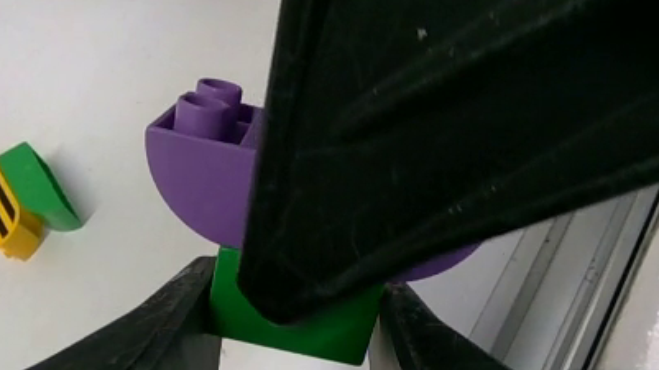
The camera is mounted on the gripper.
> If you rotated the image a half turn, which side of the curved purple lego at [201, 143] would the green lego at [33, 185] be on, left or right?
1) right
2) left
1)
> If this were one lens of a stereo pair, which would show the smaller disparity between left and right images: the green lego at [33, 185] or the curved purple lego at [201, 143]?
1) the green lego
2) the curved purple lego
1)
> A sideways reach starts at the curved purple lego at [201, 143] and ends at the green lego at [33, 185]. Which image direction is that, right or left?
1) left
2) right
1)
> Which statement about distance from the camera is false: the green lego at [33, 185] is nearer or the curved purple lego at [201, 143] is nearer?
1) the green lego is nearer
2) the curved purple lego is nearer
1)
